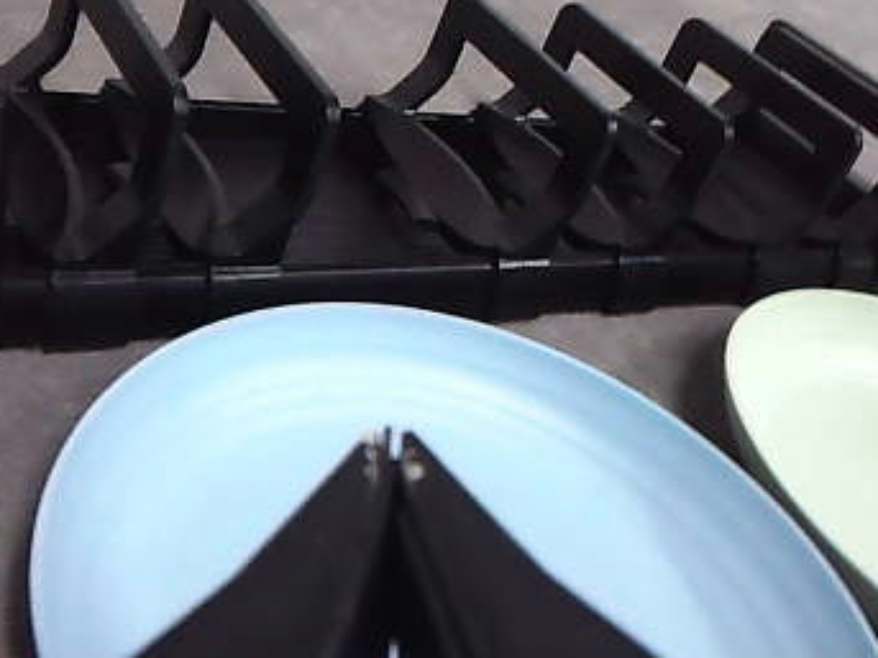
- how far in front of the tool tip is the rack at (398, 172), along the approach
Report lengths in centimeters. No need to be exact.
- 31 centimeters
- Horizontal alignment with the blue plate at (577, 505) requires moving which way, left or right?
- Right
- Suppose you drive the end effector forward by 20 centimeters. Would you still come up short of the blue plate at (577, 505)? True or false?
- False
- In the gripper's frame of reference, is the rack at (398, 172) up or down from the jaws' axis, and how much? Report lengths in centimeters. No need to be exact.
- Down: 6 centimeters
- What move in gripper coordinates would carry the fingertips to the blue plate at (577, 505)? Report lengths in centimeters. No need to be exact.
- Right: 5 centimeters, down: 12 centimeters, forward: 17 centimeters
